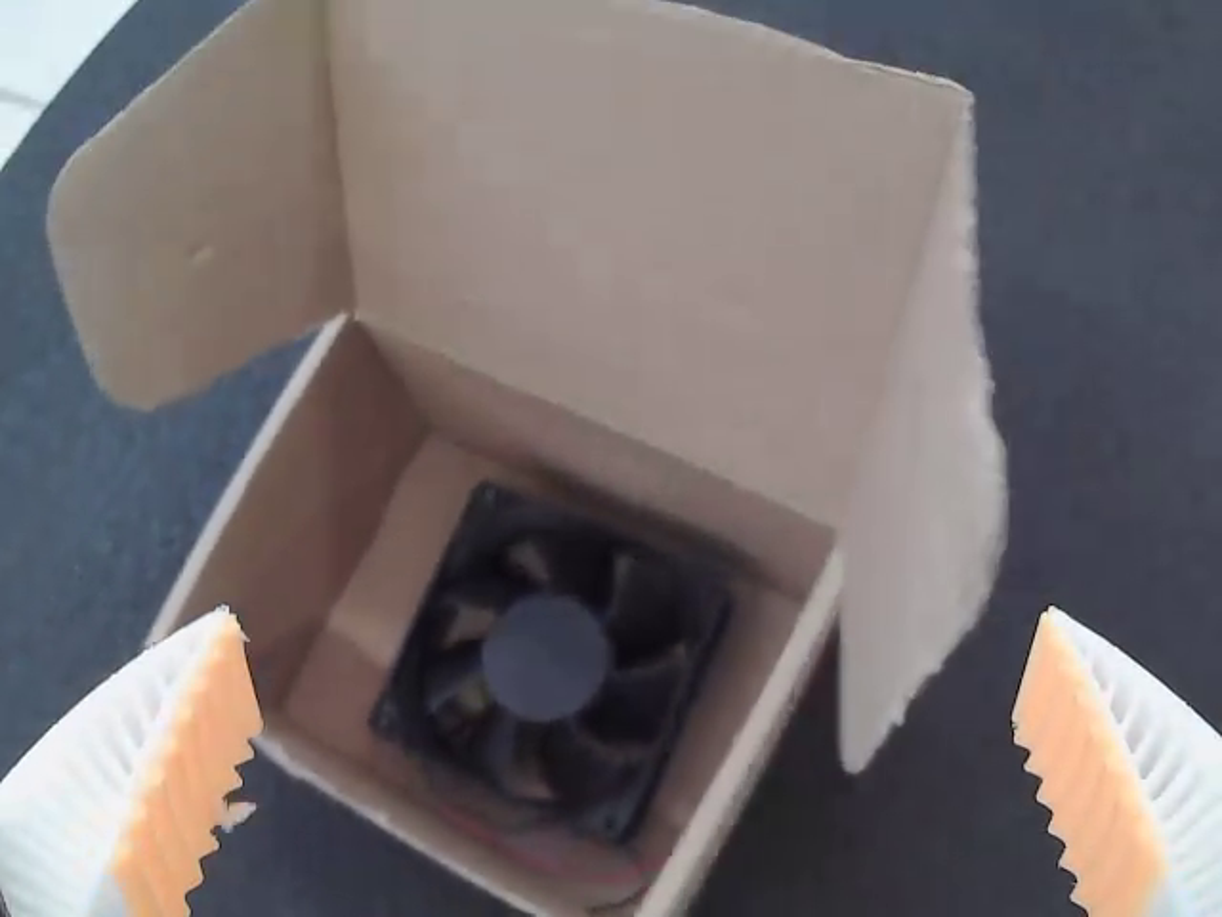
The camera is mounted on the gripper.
### For the log: distance between the mat located at (1119, 287) and the box located at (308, 488)?
0.324 m

### Can I get the width of the fan located at (552, 661)?
0.092 m

### the depth at the mat located at (1119, 287)?
0.385 m

### Distance of the fan located at (552, 661) from the lens?
0.332 m

